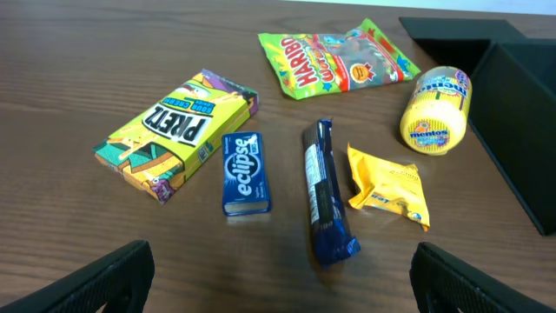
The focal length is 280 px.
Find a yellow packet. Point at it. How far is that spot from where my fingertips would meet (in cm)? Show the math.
Where the fingertips would meet: at (277, 256), depth: about 9.5 cm
Yellow packet: at (387, 179), depth: about 22.4 cm
Forward = object depth - fingertip depth = 22.4 - 9.5 = 12.9 cm
Right of the fingertips: about 8.6 cm
Down from the fingertips: about -1.6 cm
Straight-line distance = sqrt(forward^2 + right^2 + down^2) = sqrt(12.9^2 + 8.6^2 + (-1.6)^2) = 15.6 cm
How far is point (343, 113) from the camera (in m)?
0.33
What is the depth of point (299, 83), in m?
0.34
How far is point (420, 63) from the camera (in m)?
0.41
